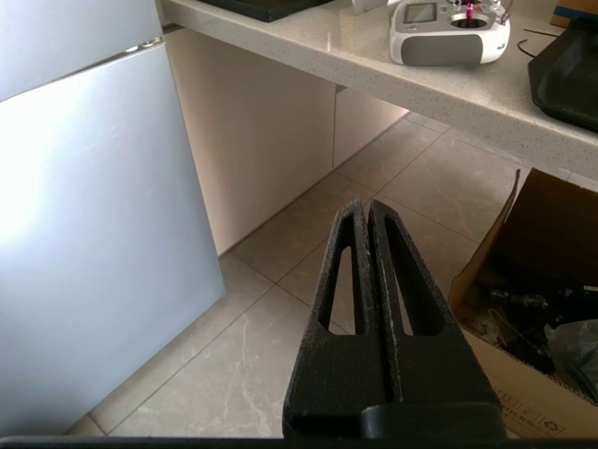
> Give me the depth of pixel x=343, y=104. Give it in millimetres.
About 1432 millimetres.
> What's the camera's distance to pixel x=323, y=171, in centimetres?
About 152.6 centimetres.
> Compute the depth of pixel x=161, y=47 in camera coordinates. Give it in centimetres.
About 74.9 centimetres.
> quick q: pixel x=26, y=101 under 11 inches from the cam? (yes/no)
No.
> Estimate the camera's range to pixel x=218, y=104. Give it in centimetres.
About 100.8 centimetres.
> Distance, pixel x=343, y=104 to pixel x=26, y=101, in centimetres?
About 100.9 centimetres.
